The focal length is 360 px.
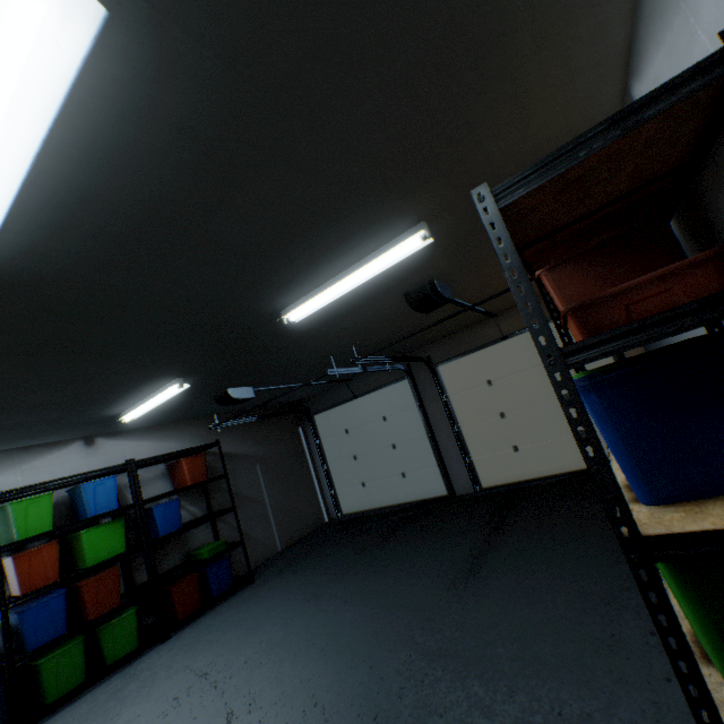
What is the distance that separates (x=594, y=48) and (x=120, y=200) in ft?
5.74

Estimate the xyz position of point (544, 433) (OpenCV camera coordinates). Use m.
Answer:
(2.61, 1.02, 5.16)

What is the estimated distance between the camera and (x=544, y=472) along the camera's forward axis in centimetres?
517

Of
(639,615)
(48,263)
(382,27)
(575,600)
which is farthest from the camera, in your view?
(575,600)

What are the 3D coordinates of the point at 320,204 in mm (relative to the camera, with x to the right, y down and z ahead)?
(-185, -708, 1624)

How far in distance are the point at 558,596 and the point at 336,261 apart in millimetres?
2664

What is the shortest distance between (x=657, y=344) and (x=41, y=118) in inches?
175

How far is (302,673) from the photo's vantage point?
2.54m

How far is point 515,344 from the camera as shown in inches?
211

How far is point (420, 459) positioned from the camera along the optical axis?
6.21 m

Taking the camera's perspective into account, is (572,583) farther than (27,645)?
No

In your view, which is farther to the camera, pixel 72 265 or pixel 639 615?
pixel 639 615

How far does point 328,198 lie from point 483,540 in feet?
12.0

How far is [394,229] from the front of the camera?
2043mm

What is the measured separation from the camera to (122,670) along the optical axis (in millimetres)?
3545

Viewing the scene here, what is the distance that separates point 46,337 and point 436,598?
10.7ft

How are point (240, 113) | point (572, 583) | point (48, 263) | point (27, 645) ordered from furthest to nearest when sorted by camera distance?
point (27, 645), point (572, 583), point (48, 263), point (240, 113)

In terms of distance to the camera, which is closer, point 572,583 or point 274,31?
point 274,31

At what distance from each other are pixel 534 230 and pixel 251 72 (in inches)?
42.0

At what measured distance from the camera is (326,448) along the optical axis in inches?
288

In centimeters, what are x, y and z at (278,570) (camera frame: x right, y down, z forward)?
(-116, 291, 505)

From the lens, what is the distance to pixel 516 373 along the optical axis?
5352mm

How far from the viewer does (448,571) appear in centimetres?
334
